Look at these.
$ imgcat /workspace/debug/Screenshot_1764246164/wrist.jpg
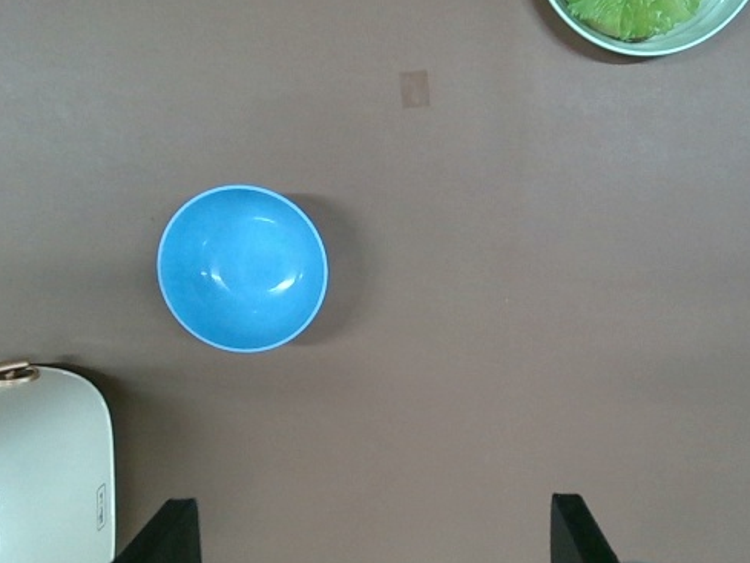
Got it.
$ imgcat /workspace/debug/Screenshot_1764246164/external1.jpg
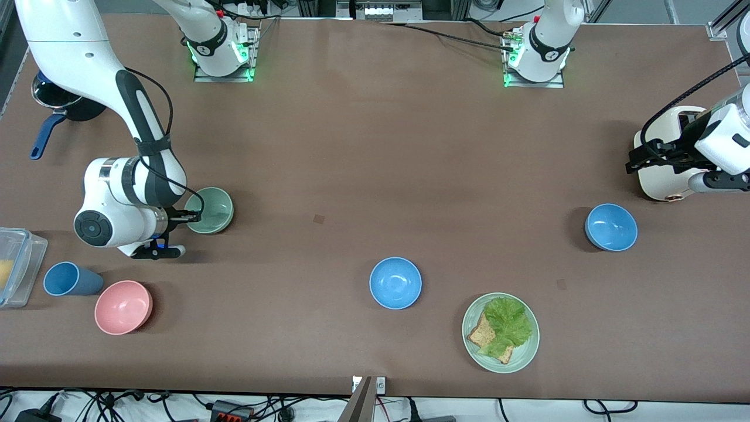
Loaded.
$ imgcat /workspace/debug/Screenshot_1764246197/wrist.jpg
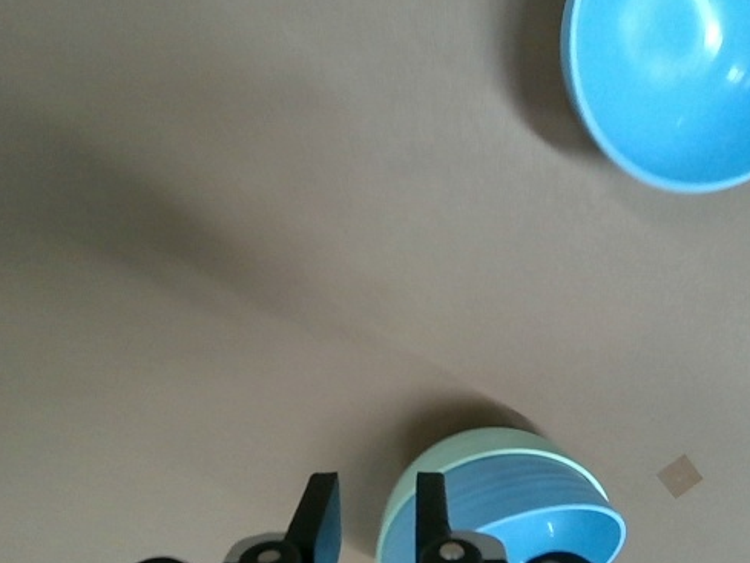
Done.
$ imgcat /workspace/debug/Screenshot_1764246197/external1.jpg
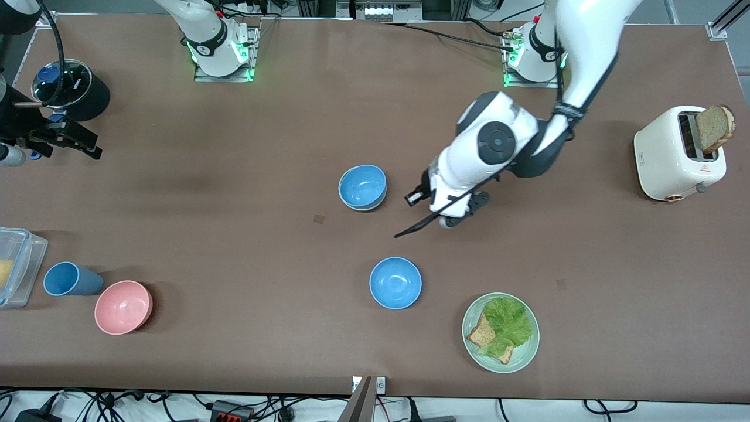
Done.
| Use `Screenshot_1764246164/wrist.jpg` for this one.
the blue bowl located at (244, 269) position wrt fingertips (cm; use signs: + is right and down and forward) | [-13.9, -4.3, 35.8] |
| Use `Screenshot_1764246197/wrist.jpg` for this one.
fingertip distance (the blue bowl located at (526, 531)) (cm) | 20.6 |
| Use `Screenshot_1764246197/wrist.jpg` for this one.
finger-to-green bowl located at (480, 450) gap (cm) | 15.3 |
